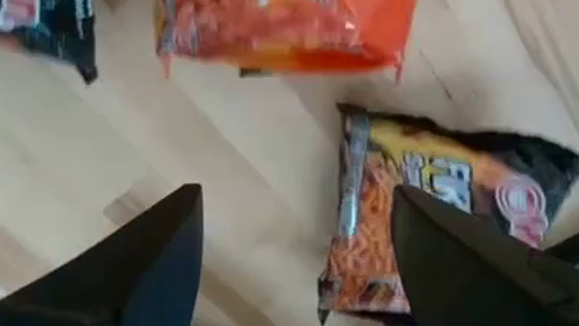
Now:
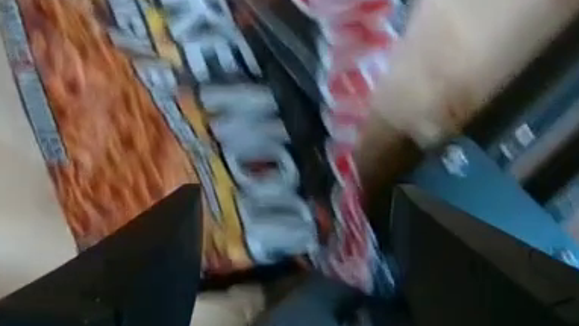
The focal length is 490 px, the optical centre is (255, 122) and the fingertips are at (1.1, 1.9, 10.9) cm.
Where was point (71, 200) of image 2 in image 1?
[341, 256]
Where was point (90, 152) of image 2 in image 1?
[367, 239]
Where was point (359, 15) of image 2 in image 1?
[528, 223]
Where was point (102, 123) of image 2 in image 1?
[381, 229]
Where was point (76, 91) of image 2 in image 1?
[374, 211]
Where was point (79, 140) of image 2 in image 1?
[364, 232]
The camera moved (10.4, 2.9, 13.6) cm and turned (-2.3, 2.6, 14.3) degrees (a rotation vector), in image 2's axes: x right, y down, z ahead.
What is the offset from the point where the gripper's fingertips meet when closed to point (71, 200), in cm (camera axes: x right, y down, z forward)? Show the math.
Match in image 1: (341, 256)
Lens distortion: small
Without the rotation = (341, 256) rotated by (2.3, -2.6, -14.3) degrees = (345, 212)
Disparity in x = 345 − 71 = 274 px
Pixels from centre = 345 − 255 = 90 px
Depth = (focal length × move right − pixels from centre × move ahead) / disparity = (490 × 10.4 − 90 × 13.6) / 274 = (5096 − 1224) / 274 = 3872 / 274 = 14.1 cm
Right of the camera = (x − centre x) × depth / focal length = (71 − 255) × 14.1 / 490 = -5.3 cm
Down from the camera = (y − centre y) × depth / focal length = (200 − 122) × 14.1 / 490 = 2.2 cm
From the fingertips = (right, down, depth) − fingertips = (-5.3, 2.2, 14.1) − (1.1, 1.9, 10.9) = (-6.4, 0.3, 3.2) cm
Would the fingertips close on that exact spot? no
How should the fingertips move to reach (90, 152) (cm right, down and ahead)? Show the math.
Match in image 1: (367, 239)
Lens distortion: small
Without the rotation = (367, 239) rotated by (2.3, -2.6, -14.3) degrees = (366, 190)
Disparity in x = 366 − 90 = 276 px
Pixels from centre = 366 − 255 = 111 px
Depth = (focal length × move right − pixels from centre × move ahead) / disparity = (490 × 10.4 − 111 × 13.6) / 276 = (5096 − 1509.6) / 276 = 3586.4 / 276 = 13.0 cm
Right of the camera = (x − centre x) × depth / focal length = (90 − 255) × 13.0 / 490 = -4.4 cm
Down from the camera = (y − centre y) × depth / focal length = (152 − 122) × 13.0 / 490 = 0.8 cm
From the fingertips = (right, down, depth) − fingertips = (-4.4, 0.8, 13.0) − (1.1, 1.9, 10.9) = (-5.5, -1.1, 2.1) cm
Would the fingertips close on that exact spot? no
